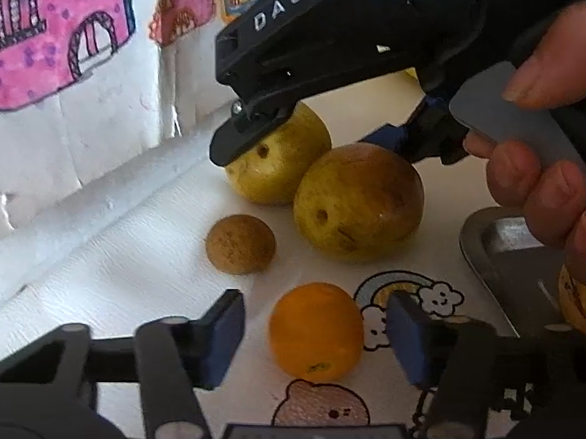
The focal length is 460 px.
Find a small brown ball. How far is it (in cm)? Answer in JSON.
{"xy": [239, 243], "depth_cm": 18.5}
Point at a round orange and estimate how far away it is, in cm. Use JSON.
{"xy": [315, 325], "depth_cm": 13.6}
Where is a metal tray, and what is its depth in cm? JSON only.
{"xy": [520, 271], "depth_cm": 21.2}
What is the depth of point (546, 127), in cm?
13.1
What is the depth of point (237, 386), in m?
0.149
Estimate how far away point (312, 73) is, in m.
0.162
